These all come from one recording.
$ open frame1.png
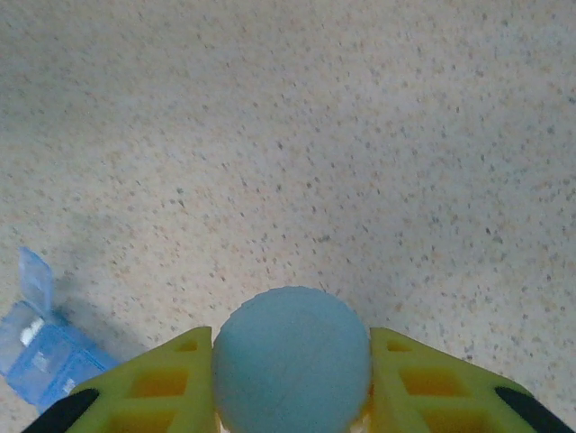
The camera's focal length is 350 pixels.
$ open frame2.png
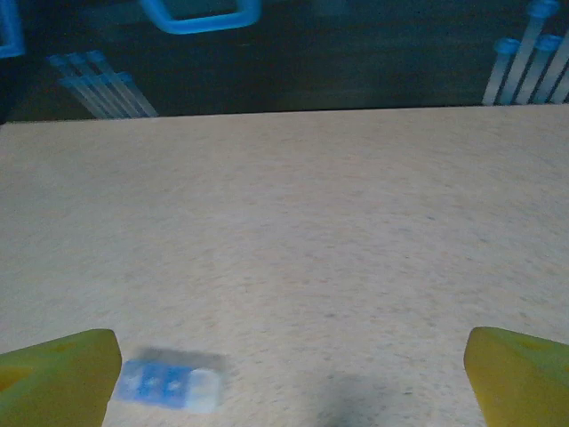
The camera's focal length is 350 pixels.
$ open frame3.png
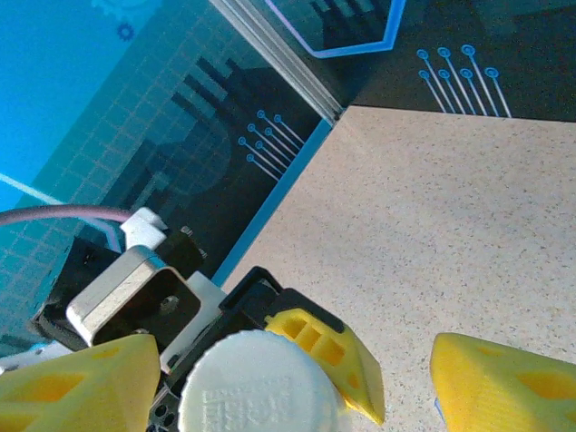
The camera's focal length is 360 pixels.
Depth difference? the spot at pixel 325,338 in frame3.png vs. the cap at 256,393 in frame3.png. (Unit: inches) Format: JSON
{"value_in": 2.7}
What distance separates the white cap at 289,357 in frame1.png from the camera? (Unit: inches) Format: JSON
{"value_in": 3.0}
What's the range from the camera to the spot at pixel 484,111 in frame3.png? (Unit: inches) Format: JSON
{"value_in": 20.7}
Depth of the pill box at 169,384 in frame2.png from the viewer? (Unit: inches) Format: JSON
{"value_in": 14.5}
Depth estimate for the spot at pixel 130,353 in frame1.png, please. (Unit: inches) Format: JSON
{"value_in": 8.7}
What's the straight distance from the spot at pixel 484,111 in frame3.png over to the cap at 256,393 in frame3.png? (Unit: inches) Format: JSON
{"value_in": 22.2}
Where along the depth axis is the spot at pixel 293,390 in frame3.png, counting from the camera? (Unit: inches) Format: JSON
{"value_in": 3.7}
